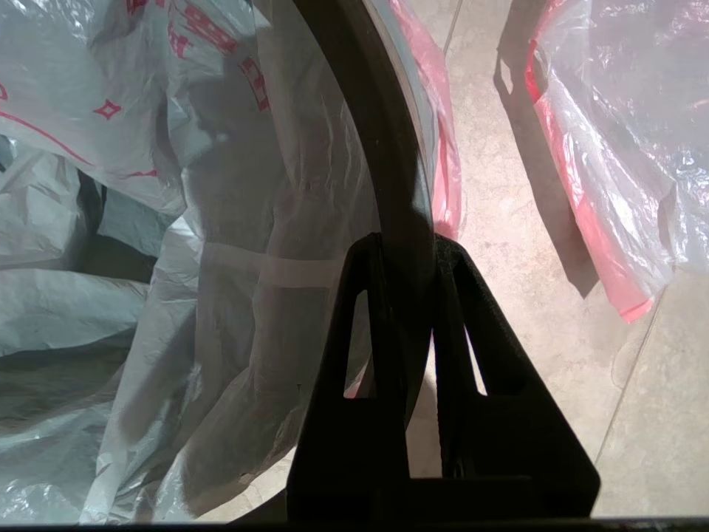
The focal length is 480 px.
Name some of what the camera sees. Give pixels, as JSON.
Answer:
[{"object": "thin grey plastic hoop", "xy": [367, 110]}]

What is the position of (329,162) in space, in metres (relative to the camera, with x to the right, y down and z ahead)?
(-0.007, -0.028, 0.126)

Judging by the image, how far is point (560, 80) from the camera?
355 millimetres

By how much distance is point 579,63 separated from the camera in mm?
354

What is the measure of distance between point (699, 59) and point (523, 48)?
0.139 metres

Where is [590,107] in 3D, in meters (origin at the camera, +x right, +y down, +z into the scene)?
(0.182, -0.122, 0.358)

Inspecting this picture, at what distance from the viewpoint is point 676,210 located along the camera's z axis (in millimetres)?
358

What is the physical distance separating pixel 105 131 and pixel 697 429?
62.9 cm

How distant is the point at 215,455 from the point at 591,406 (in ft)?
1.526

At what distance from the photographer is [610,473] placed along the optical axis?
0.514m

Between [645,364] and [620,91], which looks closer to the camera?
[620,91]

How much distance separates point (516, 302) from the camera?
464 mm

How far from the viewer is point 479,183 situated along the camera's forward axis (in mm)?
438

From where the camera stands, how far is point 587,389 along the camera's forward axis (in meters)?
0.490

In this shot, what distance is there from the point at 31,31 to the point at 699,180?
440 mm

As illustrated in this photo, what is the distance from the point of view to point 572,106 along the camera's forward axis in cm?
35.8

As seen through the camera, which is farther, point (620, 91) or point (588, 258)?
point (588, 258)

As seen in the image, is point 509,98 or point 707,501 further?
point 707,501
